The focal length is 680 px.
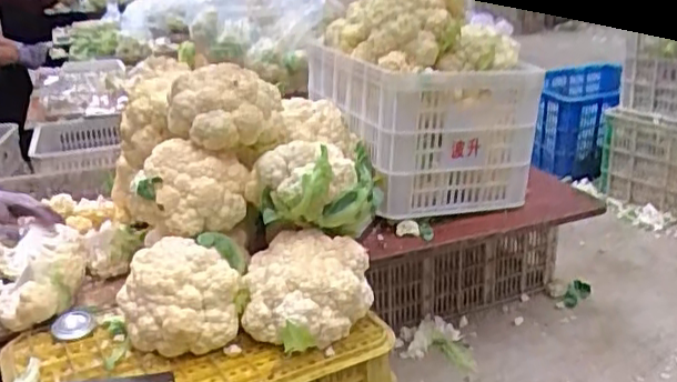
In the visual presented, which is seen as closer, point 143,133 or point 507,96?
point 143,133

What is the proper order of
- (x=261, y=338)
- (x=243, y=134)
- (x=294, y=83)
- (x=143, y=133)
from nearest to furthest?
(x=261, y=338) < (x=243, y=134) < (x=143, y=133) < (x=294, y=83)

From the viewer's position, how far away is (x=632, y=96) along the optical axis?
2132mm

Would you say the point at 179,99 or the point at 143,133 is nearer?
the point at 179,99

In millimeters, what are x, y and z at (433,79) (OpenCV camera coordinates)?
(190, -223, 1357)

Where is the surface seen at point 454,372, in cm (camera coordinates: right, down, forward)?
(24.1, 37.8, 141.0)

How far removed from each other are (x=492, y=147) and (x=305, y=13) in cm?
146.2

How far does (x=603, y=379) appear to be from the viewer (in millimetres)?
1371

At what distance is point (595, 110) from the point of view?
2364mm

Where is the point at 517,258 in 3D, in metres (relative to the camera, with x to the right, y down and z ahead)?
(0.441, 0.165, 1.666)

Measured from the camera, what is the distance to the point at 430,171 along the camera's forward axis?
1388mm

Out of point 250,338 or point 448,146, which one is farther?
point 448,146

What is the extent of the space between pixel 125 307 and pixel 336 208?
13.23 inches

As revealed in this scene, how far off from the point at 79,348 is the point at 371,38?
80.3 cm

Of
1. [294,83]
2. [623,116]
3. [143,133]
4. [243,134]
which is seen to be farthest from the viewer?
[294,83]

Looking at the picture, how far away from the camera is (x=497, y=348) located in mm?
1509

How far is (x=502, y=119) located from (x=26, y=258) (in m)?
0.96

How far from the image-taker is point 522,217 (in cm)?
151.9

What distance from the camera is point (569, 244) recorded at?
1997mm

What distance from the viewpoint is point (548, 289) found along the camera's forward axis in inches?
67.94

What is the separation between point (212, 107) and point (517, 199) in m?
0.75

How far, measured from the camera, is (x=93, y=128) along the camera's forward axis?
215.9 cm

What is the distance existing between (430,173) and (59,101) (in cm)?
162.3
